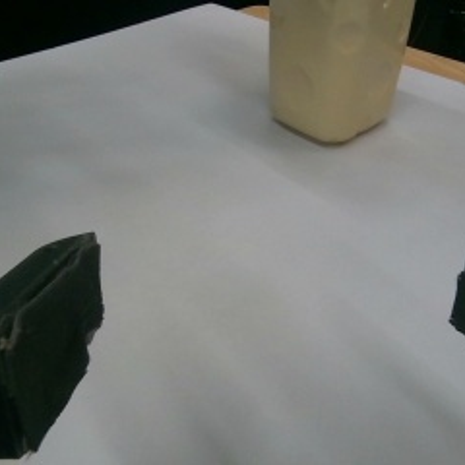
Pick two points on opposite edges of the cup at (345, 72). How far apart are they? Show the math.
Physical span ≈ 9.7 cm
Endpoints: (270, 72), (400, 72)
Span in the image = 400 - 270 = 130 px
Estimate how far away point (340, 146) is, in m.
0.328
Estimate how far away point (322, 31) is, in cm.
27.0
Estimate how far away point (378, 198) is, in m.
0.279
